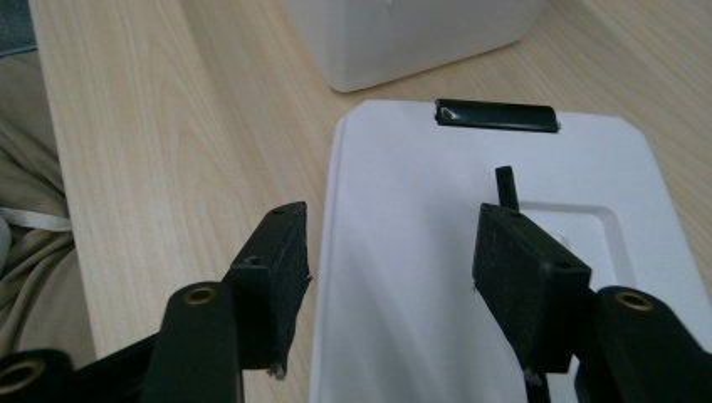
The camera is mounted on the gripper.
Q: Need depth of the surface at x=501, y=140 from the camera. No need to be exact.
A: 20 cm.
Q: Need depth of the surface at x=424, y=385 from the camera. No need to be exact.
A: 15 cm.
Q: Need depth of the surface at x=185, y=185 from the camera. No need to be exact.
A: 21 cm.
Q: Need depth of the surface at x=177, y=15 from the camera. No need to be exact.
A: 26 cm.
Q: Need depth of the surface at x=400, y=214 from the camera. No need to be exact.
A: 18 cm.
